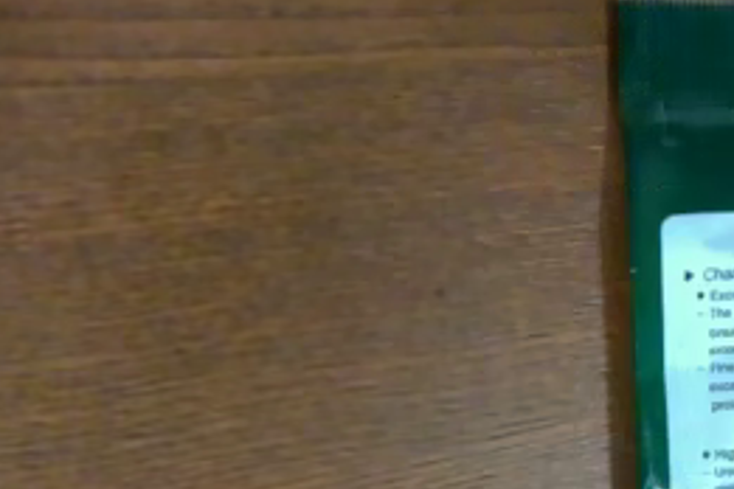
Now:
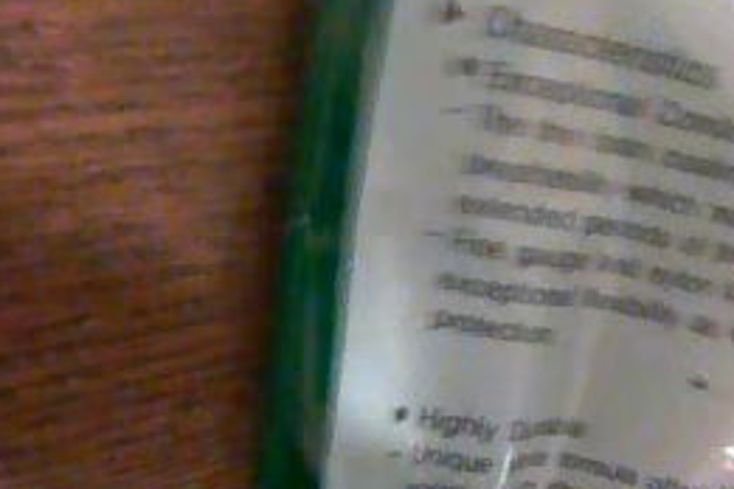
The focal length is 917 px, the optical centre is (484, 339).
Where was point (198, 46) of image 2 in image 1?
[569, 310]
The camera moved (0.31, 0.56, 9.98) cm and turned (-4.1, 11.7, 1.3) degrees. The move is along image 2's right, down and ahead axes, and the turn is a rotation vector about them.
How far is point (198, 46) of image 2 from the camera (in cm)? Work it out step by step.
Same point in image 1: (569, 310)
Lens distortion: small
With the camera's turn undone = (569, 310) rotated by (4.1, -11.7, -1.3) degrees = (380, 244)
Disparity in y = 244 - 46 = 198 px
Pixels from centre = 244 - 339 = -95 px
Depth = (focal length * move down - pixels from centre * move ahead) / disparity = (917 * 0.56 - (-95) * 9.98) / 198 = (513.52 - (-948.1)) / 198 = 1461.62 / 198 = 7.4 cm
